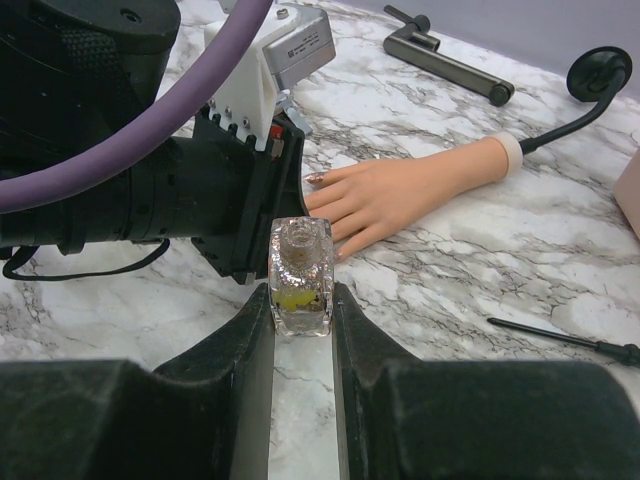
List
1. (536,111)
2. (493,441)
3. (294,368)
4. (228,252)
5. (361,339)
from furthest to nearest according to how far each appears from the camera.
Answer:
(536,111), (294,368), (228,252), (361,339), (493,441)

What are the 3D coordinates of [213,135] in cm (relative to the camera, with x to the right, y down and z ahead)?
(-6.4, -6.3, 23.0)

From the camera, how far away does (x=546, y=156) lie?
0.44 metres

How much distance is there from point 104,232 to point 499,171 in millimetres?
346

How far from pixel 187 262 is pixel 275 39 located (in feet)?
0.73

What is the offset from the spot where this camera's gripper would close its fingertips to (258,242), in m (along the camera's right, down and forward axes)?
(-0.032, -0.019, 0.086)

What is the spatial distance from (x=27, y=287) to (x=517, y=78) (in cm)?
62.1

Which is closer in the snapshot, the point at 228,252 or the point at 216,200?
the point at 216,200

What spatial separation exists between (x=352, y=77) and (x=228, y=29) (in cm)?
47.7

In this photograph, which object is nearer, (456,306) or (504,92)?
(456,306)

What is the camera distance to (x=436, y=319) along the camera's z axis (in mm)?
319

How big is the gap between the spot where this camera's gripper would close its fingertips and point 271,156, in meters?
0.09

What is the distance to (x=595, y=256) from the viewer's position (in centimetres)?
36.2

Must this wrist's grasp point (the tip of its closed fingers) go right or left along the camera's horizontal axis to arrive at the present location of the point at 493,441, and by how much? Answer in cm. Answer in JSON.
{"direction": "right", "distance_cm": 2.0}

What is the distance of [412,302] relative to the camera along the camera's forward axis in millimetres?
328

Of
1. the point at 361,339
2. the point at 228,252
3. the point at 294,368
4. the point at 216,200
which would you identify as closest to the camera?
the point at 361,339

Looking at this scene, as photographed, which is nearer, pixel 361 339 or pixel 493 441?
pixel 493 441

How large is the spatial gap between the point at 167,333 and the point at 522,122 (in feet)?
1.52

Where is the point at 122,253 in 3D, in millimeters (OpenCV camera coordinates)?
(-179, 10, 350)

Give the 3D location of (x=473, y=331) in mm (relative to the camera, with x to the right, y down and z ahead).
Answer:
(121, 72, 314)

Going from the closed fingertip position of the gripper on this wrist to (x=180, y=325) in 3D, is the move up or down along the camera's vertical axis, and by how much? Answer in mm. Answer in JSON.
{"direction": "down", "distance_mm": 46}

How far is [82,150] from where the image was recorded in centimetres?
13.9

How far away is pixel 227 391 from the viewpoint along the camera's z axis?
63 mm

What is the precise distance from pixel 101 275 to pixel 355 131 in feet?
1.00

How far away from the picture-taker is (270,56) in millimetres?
180

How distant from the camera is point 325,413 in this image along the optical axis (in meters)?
0.27

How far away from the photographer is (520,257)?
0.36 m
